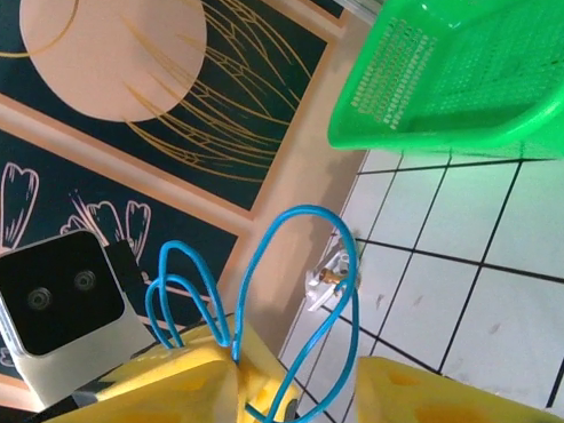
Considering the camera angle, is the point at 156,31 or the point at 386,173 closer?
the point at 386,173

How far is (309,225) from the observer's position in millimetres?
749

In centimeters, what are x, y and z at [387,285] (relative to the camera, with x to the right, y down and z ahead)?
(11.6, 8.2, 49.8)

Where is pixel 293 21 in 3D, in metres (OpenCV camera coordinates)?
(0.018, -0.306, 0.726)

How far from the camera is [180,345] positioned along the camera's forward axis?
0.15m

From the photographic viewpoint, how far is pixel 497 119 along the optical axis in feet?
1.46

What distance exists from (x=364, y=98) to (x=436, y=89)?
0.298 ft

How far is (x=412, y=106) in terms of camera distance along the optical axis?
596 millimetres

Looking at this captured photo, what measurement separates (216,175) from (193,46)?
19.7cm

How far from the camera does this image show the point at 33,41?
61.4cm

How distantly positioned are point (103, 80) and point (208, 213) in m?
0.24

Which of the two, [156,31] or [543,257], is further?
[156,31]

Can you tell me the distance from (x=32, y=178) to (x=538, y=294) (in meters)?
0.62

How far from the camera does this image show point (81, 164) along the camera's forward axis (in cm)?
64.0

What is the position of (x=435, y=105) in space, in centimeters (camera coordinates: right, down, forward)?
(19.0, -13.1, 55.8)

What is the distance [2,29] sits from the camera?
1.975ft

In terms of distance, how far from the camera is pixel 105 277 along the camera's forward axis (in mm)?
191

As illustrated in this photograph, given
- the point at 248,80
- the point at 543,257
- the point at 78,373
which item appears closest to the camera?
the point at 78,373

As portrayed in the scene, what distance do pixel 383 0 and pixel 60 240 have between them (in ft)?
2.33

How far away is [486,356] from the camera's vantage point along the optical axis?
1.124 ft

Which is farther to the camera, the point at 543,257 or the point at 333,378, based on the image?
the point at 333,378

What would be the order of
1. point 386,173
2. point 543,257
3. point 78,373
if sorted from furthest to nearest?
1. point 386,173
2. point 543,257
3. point 78,373

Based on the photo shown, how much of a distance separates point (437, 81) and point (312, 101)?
0.22 m
